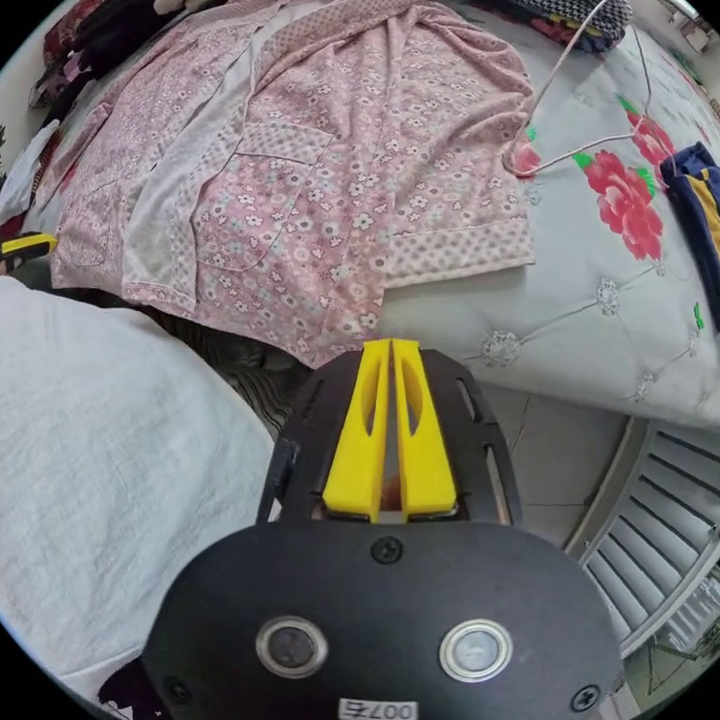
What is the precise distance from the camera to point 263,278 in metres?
0.17

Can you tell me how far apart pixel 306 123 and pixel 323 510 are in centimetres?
25.0

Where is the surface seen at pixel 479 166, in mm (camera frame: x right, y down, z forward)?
(87, -142, 145)

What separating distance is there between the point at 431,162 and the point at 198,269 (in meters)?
0.19

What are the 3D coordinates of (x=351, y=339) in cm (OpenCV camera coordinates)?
(-0.6, -1.4, 17.0)

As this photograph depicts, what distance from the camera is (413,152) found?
0.14 meters

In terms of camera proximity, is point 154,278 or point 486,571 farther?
point 154,278

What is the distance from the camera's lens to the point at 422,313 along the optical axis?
16.9 cm

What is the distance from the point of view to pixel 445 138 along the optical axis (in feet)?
0.46

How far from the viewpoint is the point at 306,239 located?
161 millimetres

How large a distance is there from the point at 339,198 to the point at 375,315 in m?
0.08

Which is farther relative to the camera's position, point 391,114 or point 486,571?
point 391,114

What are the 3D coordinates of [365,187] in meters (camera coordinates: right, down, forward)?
(0.002, -0.113, 0.148)

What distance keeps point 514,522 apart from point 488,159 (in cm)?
22.1

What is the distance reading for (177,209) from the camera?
0.17 metres

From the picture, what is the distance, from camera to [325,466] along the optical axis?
6.9cm

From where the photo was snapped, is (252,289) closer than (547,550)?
No

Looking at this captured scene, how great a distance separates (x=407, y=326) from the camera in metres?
0.17

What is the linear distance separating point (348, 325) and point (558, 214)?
18.6cm

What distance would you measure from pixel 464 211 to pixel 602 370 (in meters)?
0.17

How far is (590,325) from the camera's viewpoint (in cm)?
15.1
